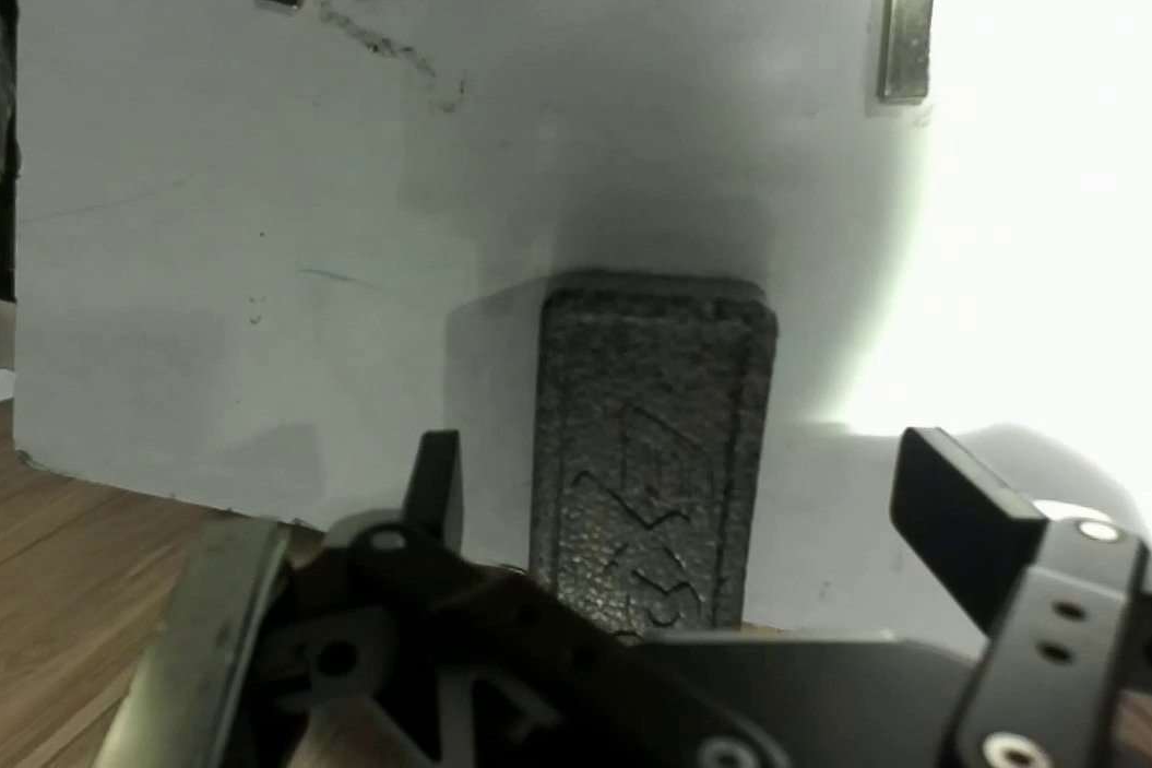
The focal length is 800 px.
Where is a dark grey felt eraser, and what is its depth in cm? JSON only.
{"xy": [657, 343], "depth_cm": 17.0}
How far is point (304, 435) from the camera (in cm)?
21.5
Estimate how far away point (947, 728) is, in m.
0.074
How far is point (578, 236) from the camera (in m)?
0.195
